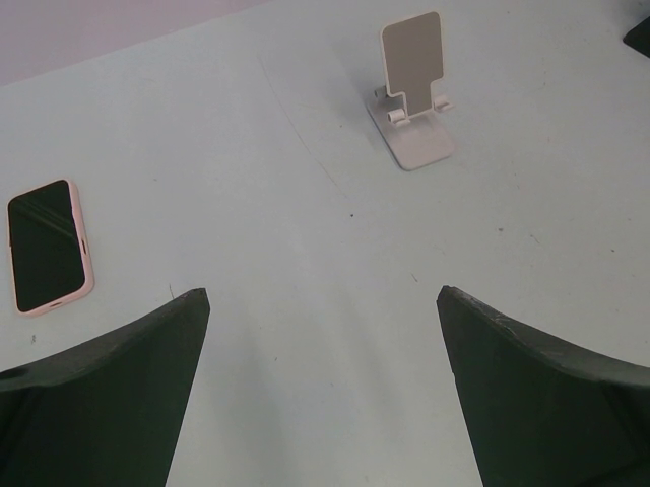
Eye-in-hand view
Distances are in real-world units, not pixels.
> Any idea how far the spot at pixel (496,329) is from the spot at pixel (621,201)?
15.9 in
> Any idea how far the spot at pixel (629,35) is from the spot at pixel (349,385)?
21.6 in
> Any idea how far the spot at pixel (497,303) is from the spot at pixel (465,463)?
5.5 in
